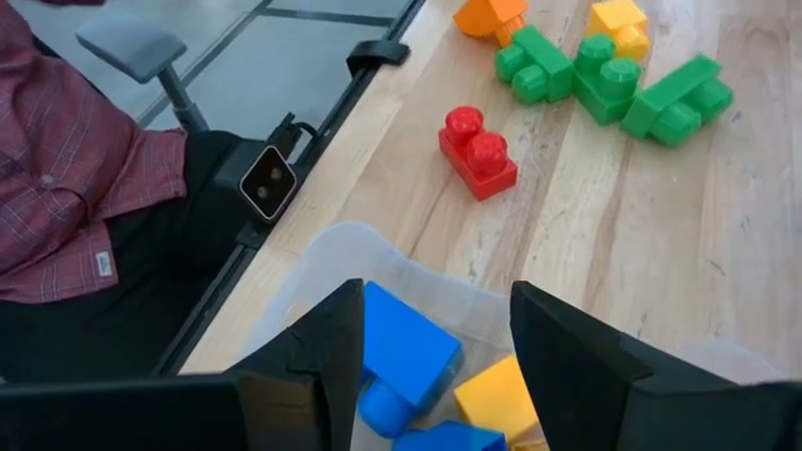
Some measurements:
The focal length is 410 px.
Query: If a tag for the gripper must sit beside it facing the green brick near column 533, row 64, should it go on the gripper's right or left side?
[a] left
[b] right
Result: [b]
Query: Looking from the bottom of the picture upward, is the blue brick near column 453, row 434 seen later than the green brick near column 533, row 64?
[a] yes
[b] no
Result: [b]
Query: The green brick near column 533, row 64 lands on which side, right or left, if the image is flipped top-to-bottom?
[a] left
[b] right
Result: [b]
